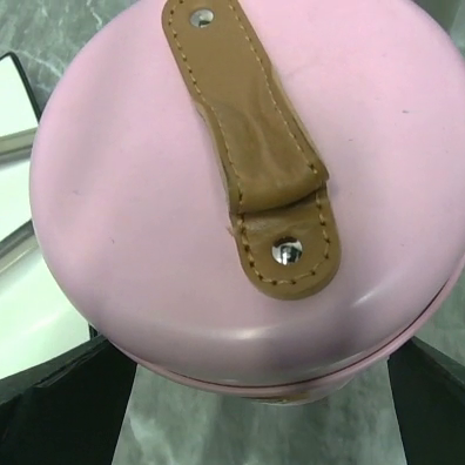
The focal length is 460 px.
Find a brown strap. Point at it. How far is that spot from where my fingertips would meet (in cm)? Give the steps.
Where the fingertips would meet: at (261, 339), depth ~ 14.9 cm
Brown strap: at (275, 173), depth ~ 8.0 cm
Forward = object depth - fingertip depth = 8.0 - 14.9 = -6.9 cm
Right of the fingertips ~ 0.5 cm
Down from the fingertips ~ -3.7 cm
Total distance = sqrt(forward**2 + right**2 + down**2) = sqrt((-6.9)**2 + 0.5**2 + (-3.7)**2) = 7.8 cm
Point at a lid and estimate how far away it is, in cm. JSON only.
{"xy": [136, 210], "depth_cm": 8.9}
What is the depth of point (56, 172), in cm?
9.5
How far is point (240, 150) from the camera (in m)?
0.083
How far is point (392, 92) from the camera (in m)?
0.094
